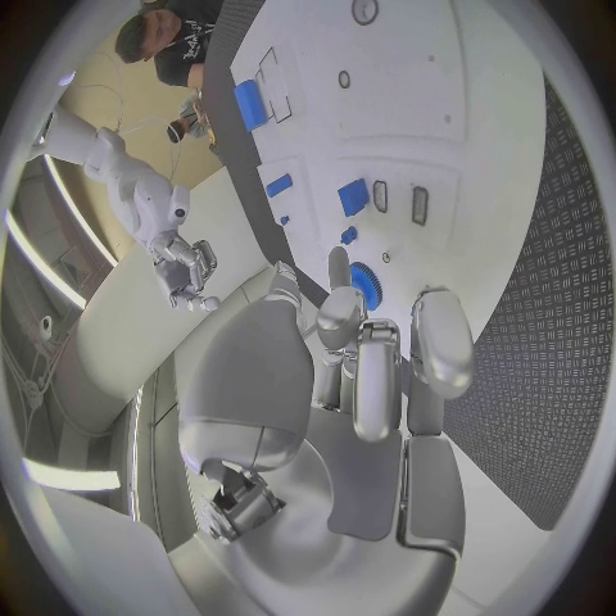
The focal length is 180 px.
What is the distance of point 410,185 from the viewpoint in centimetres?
10.3

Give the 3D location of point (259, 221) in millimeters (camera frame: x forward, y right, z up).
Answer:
(537, -168, 240)

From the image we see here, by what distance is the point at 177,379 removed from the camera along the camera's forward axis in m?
1.211

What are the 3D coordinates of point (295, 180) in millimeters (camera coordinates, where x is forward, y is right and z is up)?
(213, -20, 144)

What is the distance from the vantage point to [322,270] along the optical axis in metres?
0.319

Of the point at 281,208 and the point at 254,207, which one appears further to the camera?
the point at 254,207

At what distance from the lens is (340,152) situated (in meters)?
0.139

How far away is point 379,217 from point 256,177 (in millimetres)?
348

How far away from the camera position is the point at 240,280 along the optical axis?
1.547 m

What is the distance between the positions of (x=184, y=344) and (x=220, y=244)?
0.853 meters

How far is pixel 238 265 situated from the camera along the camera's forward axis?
1.452 meters

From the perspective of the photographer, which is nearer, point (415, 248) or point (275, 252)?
point (415, 248)

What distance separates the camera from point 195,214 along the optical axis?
3.630 ft

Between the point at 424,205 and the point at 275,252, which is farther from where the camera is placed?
the point at 275,252

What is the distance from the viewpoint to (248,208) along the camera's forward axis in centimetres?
57.0

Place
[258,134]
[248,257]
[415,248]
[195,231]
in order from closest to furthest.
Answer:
[415,248] → [258,134] → [195,231] → [248,257]

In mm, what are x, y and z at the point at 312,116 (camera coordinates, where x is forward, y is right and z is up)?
(135, 2, 159)

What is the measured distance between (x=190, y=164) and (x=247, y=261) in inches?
72.73

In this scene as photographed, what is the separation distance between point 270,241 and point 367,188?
0.476 meters

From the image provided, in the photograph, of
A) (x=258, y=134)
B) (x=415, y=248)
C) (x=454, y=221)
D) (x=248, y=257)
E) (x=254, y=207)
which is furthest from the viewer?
(x=248, y=257)

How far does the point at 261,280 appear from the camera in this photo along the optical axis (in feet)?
5.446

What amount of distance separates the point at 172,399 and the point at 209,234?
1.653 meters

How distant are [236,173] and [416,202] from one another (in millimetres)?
564
